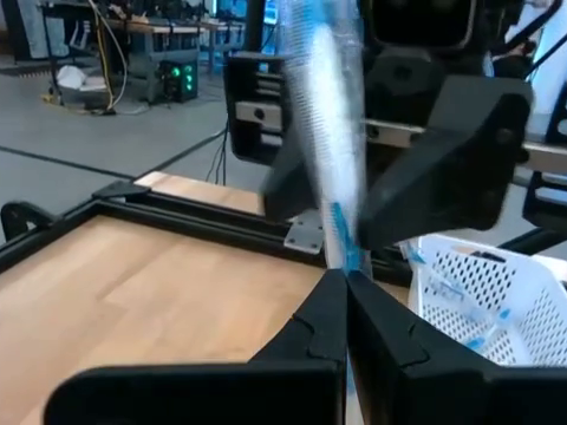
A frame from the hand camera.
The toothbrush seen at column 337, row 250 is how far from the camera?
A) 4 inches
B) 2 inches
A) 4 inches

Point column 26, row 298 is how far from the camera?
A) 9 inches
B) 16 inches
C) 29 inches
B) 16 inches

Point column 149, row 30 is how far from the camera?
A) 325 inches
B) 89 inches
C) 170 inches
C) 170 inches

